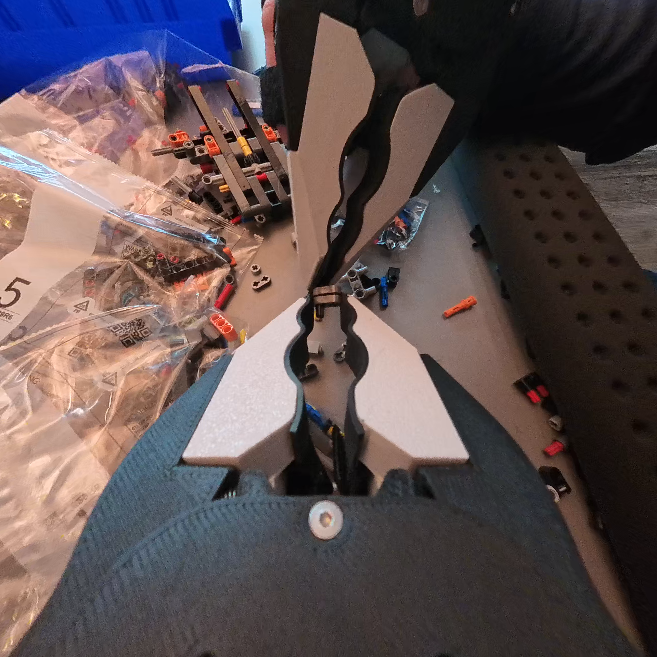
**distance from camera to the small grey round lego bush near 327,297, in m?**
Approximately 0.142 m.

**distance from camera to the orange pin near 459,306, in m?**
Approximately 0.198 m.

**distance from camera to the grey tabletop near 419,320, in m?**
Approximately 0.200 m.

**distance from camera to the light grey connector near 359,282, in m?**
Approximately 0.199 m.

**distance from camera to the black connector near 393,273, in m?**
Approximately 0.207 m.

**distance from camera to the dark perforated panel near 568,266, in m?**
Approximately 0.188 m.

